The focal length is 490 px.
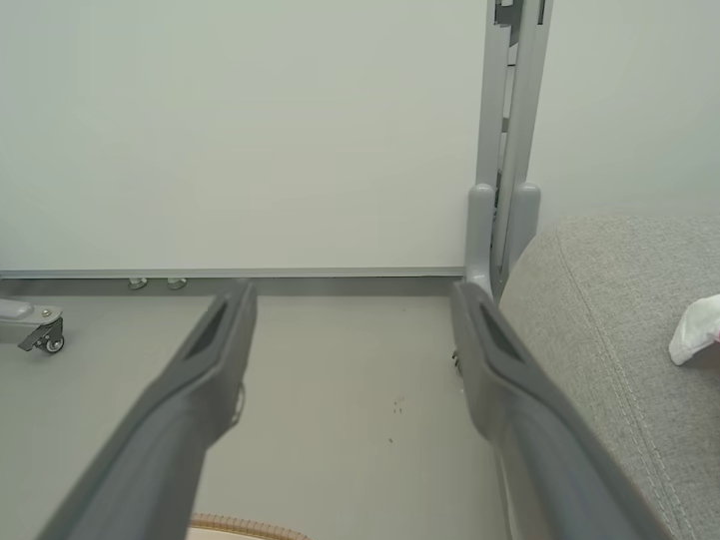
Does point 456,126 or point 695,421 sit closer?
point 695,421

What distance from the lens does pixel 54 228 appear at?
0.878 meters

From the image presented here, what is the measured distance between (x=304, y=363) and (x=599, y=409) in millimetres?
538

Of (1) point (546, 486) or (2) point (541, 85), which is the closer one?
(1) point (546, 486)

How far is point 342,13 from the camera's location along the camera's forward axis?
2.117 feet

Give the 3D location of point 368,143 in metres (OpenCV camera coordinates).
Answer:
(0.014, -0.195, 0.747)

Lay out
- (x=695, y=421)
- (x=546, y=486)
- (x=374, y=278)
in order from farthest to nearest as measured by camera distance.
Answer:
(x=374, y=278) > (x=695, y=421) > (x=546, y=486)

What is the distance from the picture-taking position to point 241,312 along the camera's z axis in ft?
0.326

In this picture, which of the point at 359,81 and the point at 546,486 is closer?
the point at 546,486

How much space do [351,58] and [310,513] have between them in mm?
600

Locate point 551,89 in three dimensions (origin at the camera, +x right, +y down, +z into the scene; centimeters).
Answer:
(26.6, -25.2, 68.4)

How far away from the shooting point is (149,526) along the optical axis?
61 mm

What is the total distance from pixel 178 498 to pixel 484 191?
29.39 inches

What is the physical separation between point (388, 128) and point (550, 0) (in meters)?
0.264

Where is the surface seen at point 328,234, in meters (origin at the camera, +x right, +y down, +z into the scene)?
(-0.055, -0.062, 0.845)

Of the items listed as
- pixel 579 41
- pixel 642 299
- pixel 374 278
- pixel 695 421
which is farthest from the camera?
pixel 374 278

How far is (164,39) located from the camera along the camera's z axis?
26.59 inches

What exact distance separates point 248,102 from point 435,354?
1.612 feet

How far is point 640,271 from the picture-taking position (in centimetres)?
38.9

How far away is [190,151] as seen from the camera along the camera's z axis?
773 millimetres

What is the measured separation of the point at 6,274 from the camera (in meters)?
0.951

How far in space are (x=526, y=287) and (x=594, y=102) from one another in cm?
37.1

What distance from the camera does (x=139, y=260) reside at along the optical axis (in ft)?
2.971
